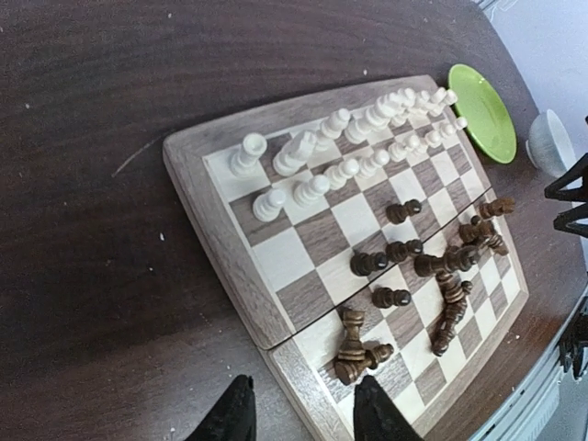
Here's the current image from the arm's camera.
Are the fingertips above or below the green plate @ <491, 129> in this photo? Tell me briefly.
In the photo, the fingertips are below the green plate @ <491, 129>.
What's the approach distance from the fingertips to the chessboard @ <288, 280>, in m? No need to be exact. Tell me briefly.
Roughly 0.09 metres ahead of the tips.
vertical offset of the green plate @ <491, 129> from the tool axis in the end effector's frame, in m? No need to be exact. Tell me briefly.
Move 0.06 metres up.
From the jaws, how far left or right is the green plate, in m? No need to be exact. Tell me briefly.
From here, 0.26 metres to the right.
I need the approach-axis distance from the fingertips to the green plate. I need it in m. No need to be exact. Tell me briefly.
Looks like 0.33 metres.
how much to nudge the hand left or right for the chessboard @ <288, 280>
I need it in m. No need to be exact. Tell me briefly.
0.01 metres to the left, approximately.
